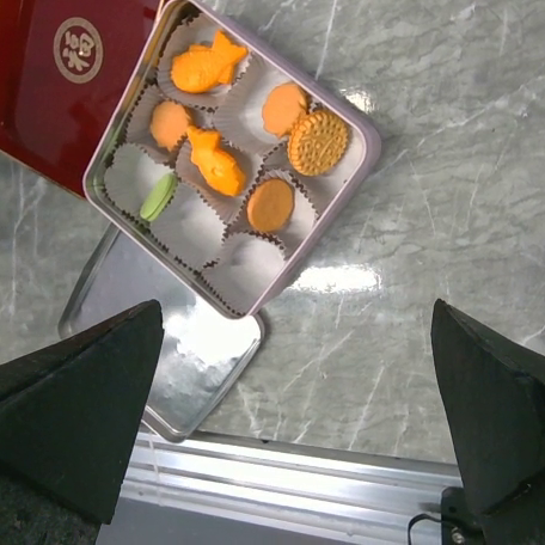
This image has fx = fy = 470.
- Turned upside down by a half turn, would the image show the box at x=363, y=163 in its right half?
A) no B) yes
- A
- To reach the box at x=363, y=163 from the image centre, should the gripper move towards or away from the image's right edge?
A) towards B) away from
- A
